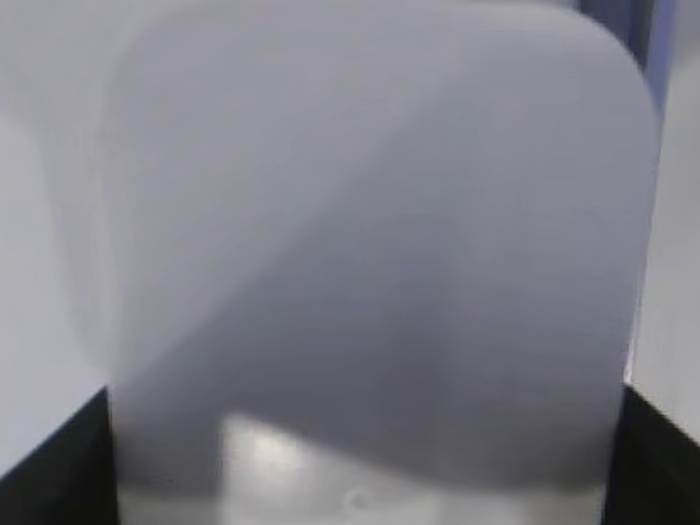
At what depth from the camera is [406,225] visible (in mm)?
93

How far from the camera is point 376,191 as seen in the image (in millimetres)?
92

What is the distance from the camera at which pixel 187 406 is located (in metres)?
0.099

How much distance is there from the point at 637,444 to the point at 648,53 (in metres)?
0.098

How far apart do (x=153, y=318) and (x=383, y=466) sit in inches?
1.29

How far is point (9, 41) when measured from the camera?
0.182 m

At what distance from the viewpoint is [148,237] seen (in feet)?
0.307

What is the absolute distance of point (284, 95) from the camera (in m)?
0.090

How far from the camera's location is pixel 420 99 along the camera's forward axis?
9.0 cm

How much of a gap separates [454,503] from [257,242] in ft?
0.133

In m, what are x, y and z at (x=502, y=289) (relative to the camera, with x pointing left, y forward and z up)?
(-0.017, 0.095, -0.003)

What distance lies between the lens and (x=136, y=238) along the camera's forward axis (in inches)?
3.69

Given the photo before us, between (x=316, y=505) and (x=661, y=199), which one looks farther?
(x=661, y=199)

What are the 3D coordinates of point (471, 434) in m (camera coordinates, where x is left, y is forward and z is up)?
(-0.015, 0.100, -0.021)

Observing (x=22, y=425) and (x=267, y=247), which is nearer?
(x=267, y=247)

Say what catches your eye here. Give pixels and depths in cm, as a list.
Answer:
- eraser (371, 267): 9.4 cm
